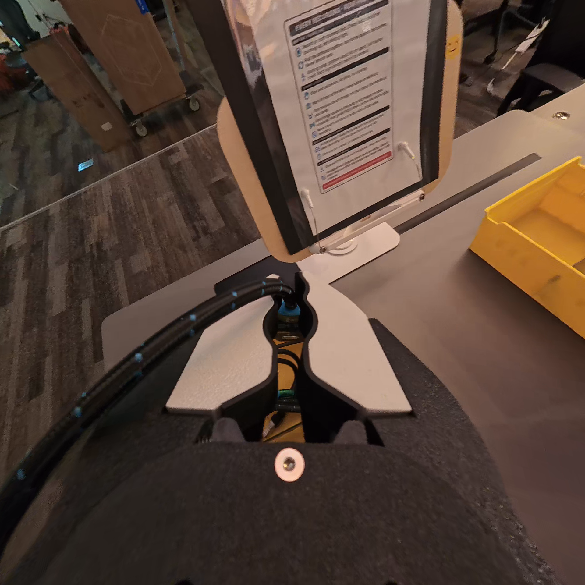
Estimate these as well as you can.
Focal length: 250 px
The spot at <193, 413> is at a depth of six centimetres.
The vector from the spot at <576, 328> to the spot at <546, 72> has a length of one hundred five centimetres.
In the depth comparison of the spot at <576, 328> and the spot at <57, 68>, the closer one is the spot at <576, 328>.
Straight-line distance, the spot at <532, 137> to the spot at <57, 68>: three hundred seventeen centimetres.
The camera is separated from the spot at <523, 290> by forty-four centimetres.
